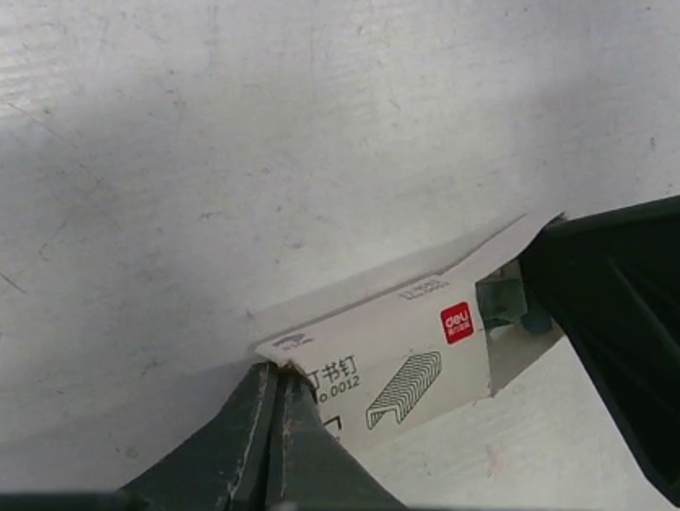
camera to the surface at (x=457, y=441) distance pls ~18.4 centimeters.
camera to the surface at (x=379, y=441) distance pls ~14.8 centimeters.
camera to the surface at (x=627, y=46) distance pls ~20.2 centimeters.
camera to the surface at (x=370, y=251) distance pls ~16.2 centimeters.
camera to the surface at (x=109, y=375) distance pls ~13.0 centimeters.
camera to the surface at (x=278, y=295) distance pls ~15.0 centimeters.
